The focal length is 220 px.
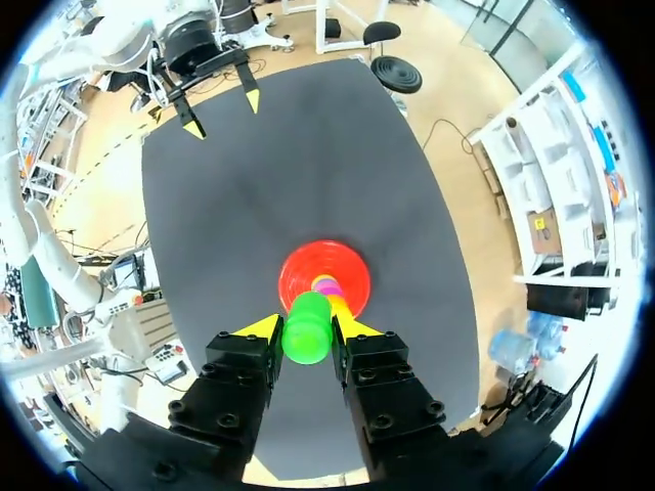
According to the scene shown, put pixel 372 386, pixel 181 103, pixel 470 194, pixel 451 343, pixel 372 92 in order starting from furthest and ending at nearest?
pixel 470 194 > pixel 372 92 > pixel 451 343 > pixel 181 103 > pixel 372 386

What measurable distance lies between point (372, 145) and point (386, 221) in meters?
0.17

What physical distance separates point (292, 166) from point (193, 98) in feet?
5.42

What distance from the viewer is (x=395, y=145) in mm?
425

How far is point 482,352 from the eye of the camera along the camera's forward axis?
3.397ft

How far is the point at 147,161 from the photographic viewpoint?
440mm

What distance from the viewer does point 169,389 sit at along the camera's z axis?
3.117 ft

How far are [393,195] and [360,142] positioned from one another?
135mm

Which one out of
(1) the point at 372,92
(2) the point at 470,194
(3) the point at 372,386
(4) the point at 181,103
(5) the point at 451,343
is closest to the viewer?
(3) the point at 372,386

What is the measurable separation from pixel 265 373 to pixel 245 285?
1.164 ft

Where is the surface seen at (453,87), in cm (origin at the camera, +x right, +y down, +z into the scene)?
(115.8, -127.3, 119.2)

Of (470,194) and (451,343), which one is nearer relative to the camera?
(451,343)

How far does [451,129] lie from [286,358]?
1.65 meters

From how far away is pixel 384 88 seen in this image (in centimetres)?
44.4

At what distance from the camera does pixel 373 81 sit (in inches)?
17.59

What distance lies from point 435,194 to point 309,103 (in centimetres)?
35.6

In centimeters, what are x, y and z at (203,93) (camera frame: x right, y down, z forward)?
(-92.6, -120.3, 130.7)

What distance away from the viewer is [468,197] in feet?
3.72

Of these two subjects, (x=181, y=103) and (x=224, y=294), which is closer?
(x=181, y=103)

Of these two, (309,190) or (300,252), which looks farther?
(309,190)

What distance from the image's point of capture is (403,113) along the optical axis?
1.20 meters

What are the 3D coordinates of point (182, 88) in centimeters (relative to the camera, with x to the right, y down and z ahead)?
(-19.8, -22.5, 21.8)

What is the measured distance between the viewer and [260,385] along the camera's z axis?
2.57 inches
